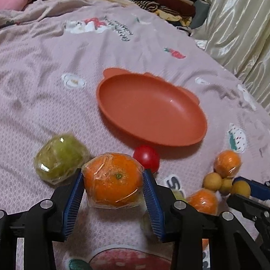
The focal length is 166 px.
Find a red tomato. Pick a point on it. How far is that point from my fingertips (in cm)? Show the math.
Where the fingertips would meet: pixel (111, 177), depth ≈ 13.1 cm
Red tomato: pixel (147, 156), depth ≈ 16.4 cm
Ahead = object depth - fingertip depth = 16.4 - 13.1 = 3.3 cm
Right of the fingertips ≈ 3.5 cm
Down from the fingertips ≈ -1.2 cm
Total distance = √(ahead² + right² + down²) = √(3.3² + 3.5² + (-1.2)²) = 5.0 cm
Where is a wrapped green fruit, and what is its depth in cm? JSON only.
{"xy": [60, 159], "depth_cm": 13.0}
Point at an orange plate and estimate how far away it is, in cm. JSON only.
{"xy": [151, 112], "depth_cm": 23.0}
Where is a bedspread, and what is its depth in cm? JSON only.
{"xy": [5, 112], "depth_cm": 16.5}
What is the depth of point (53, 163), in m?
0.127
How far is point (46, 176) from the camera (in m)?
0.127
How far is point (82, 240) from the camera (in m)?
0.117
